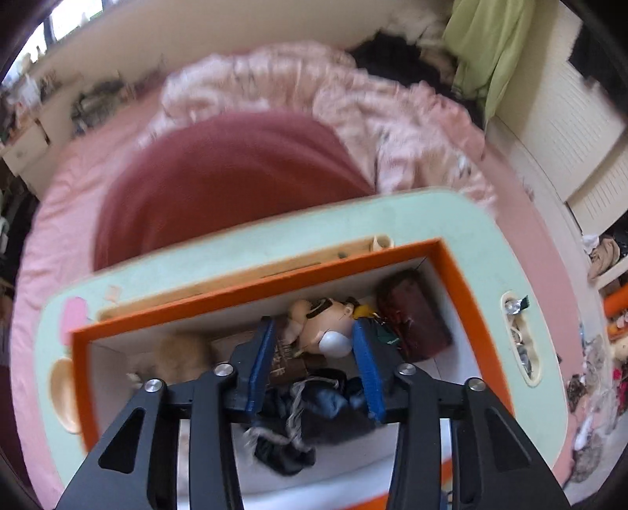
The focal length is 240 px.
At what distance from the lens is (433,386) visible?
2.54 inches

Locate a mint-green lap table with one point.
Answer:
[243,244]

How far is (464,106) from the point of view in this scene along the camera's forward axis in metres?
0.61

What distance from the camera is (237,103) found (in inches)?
13.63

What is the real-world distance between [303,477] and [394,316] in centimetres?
13.9

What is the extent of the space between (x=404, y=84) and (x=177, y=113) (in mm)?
687

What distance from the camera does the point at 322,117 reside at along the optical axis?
38.2 centimetres

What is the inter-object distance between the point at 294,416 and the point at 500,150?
1.00m

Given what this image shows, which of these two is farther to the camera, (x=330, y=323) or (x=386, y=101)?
(x=386, y=101)

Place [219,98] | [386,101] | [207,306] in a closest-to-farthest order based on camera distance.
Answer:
[207,306]
[219,98]
[386,101]

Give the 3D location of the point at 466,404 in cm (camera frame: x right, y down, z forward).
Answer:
(5.1, 4.3, 5.7)

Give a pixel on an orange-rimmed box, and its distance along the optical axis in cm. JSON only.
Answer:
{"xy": [251, 288], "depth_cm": 14.4}

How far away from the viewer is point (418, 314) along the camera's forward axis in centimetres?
15.6

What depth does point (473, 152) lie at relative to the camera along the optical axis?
1.350ft

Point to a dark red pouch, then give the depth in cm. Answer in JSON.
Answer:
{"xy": [415, 317], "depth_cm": 15.6}

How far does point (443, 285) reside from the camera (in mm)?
167

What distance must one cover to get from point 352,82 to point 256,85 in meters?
0.26

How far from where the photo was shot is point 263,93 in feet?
1.19

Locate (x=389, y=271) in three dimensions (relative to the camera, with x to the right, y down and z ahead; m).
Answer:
(0.061, 0.002, 0.173)

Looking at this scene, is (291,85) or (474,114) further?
(474,114)
